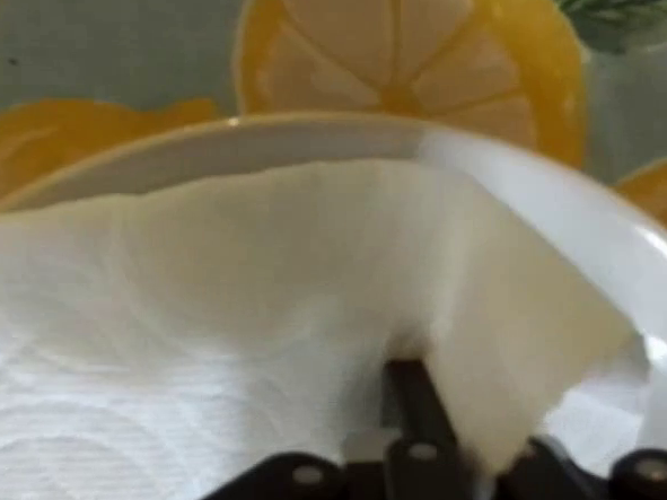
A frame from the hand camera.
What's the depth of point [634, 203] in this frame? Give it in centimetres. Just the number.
19.1
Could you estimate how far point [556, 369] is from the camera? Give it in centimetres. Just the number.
14.9
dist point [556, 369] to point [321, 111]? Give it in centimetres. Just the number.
7.0
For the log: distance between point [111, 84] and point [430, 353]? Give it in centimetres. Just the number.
8.2
